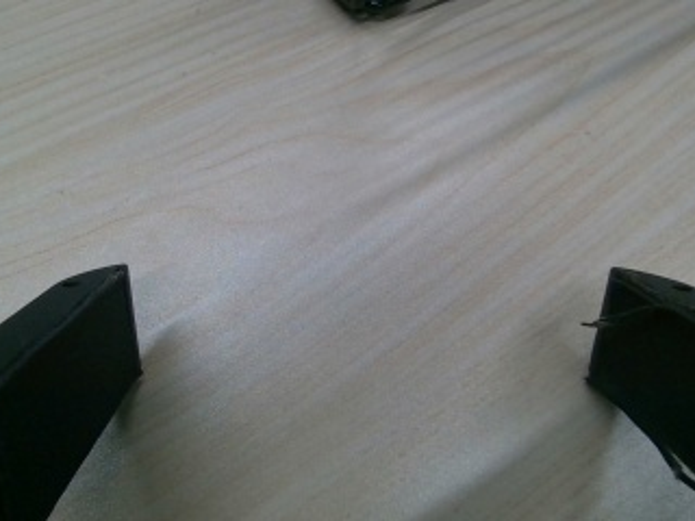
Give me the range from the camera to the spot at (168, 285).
10.5 cm

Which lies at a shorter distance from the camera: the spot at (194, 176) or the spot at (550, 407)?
The spot at (550, 407)

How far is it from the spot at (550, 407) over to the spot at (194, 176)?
9.7 cm

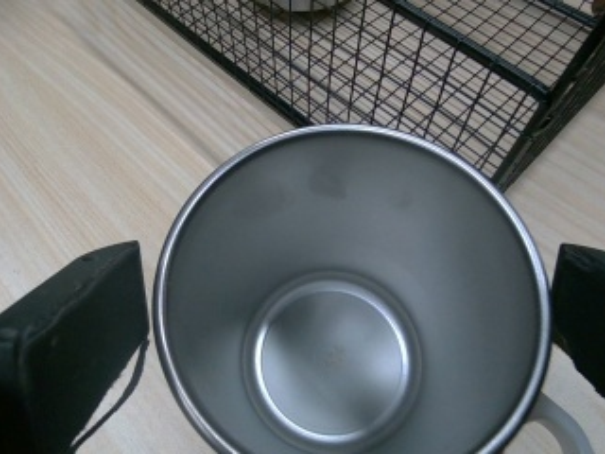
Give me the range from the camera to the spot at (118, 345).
7.5 cm

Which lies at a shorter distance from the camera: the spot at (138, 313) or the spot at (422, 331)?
The spot at (138, 313)

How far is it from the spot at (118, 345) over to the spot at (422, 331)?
7.6 cm

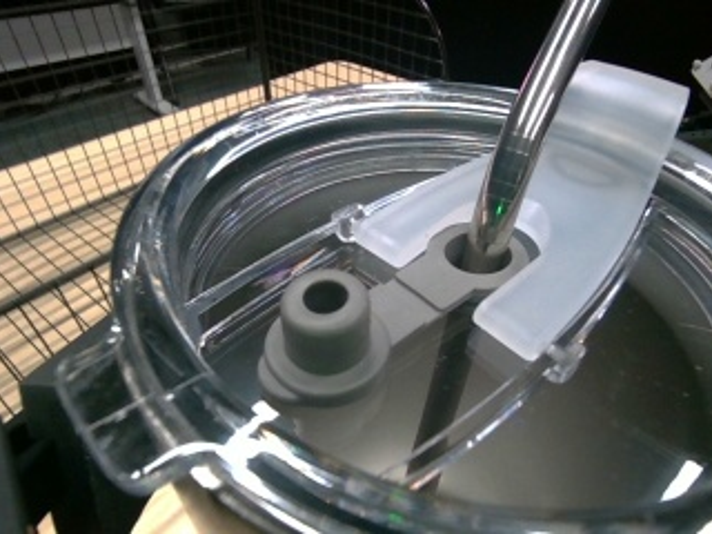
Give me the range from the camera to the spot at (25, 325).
30.8 cm

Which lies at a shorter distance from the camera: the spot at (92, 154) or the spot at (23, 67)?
The spot at (92, 154)

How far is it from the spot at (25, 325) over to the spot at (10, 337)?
1.0 cm

